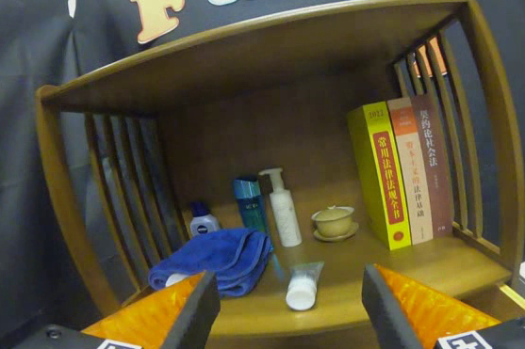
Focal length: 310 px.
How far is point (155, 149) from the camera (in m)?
0.639
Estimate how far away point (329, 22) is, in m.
0.310
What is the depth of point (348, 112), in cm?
62.5
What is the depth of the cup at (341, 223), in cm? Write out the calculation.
Real size ≈ 8.8 cm
Edges: (312, 226), (358, 222)
Size in the image = √((358 − 312)² + (226 − 222)²) = 46 px
Distance = focal length × real size ÷ size in the image = 310 × 8.8 ÷ 46 = 59.3 cm
